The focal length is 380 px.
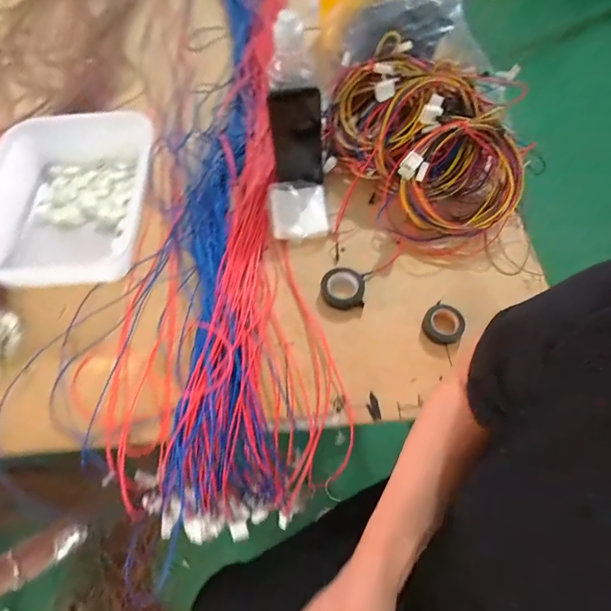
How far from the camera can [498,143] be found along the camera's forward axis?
548 millimetres

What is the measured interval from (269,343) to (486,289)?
0.313 metres

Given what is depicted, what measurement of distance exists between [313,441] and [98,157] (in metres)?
0.586

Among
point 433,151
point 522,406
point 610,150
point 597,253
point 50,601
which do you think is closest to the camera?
point 522,406

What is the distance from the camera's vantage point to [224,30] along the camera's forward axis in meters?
0.846

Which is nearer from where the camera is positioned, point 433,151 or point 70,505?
point 433,151

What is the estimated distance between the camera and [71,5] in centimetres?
90.2

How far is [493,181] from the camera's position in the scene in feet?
2.039

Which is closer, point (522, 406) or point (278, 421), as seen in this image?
point (522, 406)

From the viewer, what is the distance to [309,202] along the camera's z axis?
0.605 metres

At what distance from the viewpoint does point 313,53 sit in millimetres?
882

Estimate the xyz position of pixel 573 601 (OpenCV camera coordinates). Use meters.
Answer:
(0.307, 0.339, 0.441)

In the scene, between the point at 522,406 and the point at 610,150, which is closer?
the point at 522,406

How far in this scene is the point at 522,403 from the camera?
0.332 m

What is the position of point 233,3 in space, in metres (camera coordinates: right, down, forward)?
(-0.160, -0.669, 0.853)

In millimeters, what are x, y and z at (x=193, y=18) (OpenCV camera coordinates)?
(-257, -657, 881)

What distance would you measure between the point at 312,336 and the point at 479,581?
0.373 meters

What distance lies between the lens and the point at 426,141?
0.555 metres

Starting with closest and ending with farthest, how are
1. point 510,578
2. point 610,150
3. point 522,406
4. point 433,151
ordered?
point 522,406, point 510,578, point 433,151, point 610,150

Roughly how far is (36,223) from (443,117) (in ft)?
2.105

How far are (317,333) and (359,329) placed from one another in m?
0.060

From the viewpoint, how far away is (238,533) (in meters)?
0.496

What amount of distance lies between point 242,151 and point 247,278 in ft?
0.869
